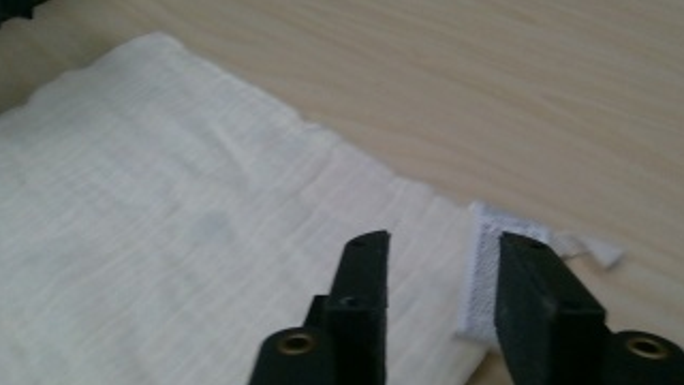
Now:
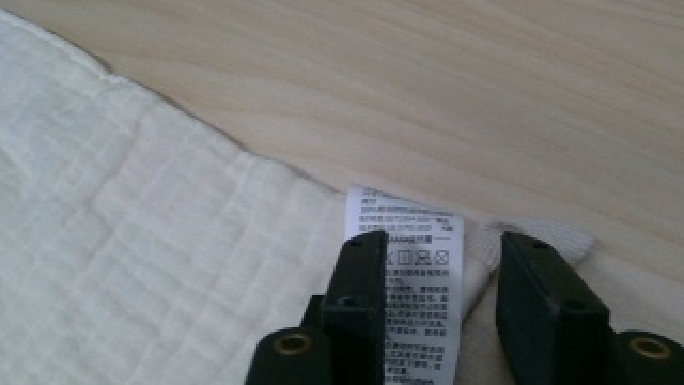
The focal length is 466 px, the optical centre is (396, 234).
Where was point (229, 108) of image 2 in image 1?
[390, 150]
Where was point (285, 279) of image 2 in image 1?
[426, 251]
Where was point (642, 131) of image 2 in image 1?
[656, 192]
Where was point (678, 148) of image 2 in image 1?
[678, 203]
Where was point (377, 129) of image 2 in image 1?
[487, 173]
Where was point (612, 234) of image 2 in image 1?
[634, 247]
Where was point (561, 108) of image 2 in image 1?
[605, 173]
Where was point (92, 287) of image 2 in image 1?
[299, 244]
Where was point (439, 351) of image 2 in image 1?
hidden
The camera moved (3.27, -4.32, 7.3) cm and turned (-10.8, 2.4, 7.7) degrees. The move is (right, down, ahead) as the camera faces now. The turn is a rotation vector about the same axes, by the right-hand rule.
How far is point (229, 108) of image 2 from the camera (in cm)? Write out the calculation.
Match in image 1: (390, 150)
Lens distortion: small
Corrected for the turn = (390, 150) rotated by (10.8, -2.4, -7.7) degrees = (352, 58)
Parallax in x = 352 - 229 = 123 px
Pixels from centre = 352 - 396 = -44 px
Depth = (focal length * move right - pixels from centre * move ahead) / parallax = (466 * 3.27 - (-44) * 7.3) / 123 = (1523.82 - (-321.2)) / 123 = 1845.02 / 123 = 15.0 cm
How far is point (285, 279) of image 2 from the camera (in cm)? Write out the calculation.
Match in image 1: (426, 251)
Lens distortion: small
Corrected for the turn = (426, 251) rotated by (10.8, -2.4, -7.7) degrees = (403, 160)
Parallax in y = 160 - 279 = -119 px
Pixels from centre = 160 - 234 = -74 px
Depth = (focal length * move down - pixels from centre * move ahead) / parallax = (466 * (-4.32) - (-74) * 7.3) / (-119) = (-2013.12 - (-540.2)) / (-119) = -1472.92 / (-119) = 12.4 cm
